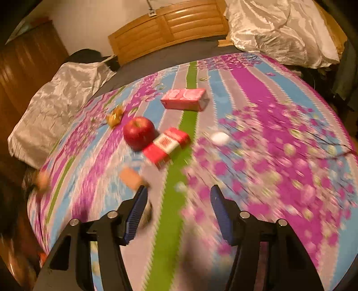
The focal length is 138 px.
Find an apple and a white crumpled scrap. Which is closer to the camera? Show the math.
Apple: pixel (139, 132), depth ≈ 29.0 cm
White crumpled scrap: pixel (220, 138), depth ≈ 25.7 cm
Comparison: 25.7 < 29.0
Closer: white crumpled scrap
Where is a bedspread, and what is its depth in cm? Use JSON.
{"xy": [280, 112], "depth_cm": 23.5}
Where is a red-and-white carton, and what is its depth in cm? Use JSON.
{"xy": [167, 144], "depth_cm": 26.8}
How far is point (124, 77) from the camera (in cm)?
95.0
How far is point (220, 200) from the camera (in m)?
0.093
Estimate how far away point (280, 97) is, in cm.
26.1
